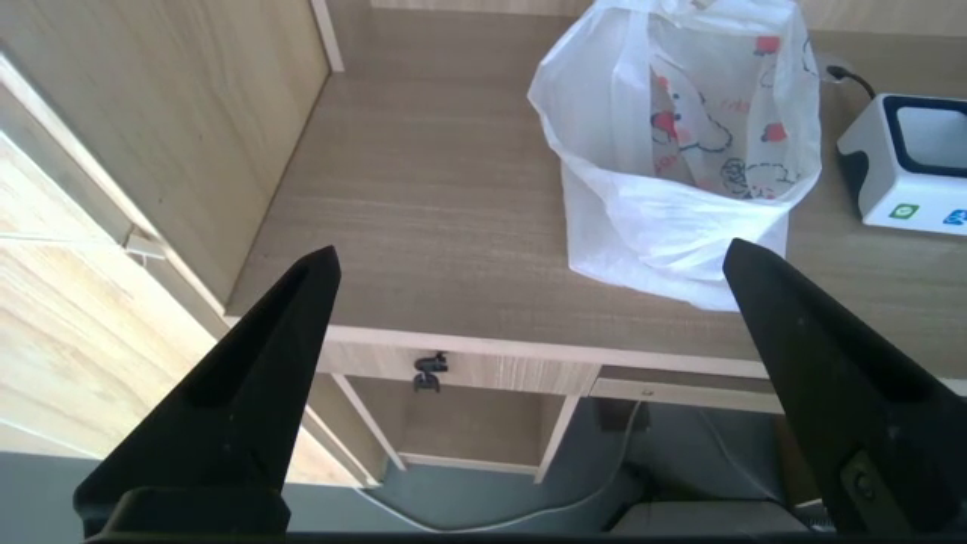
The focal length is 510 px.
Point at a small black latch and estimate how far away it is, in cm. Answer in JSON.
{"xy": [428, 364], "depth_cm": 42.0}
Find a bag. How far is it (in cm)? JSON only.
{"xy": [673, 95], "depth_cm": 50.4}
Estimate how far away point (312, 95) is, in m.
0.522
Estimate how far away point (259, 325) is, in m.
0.095
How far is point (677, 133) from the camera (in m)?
0.495
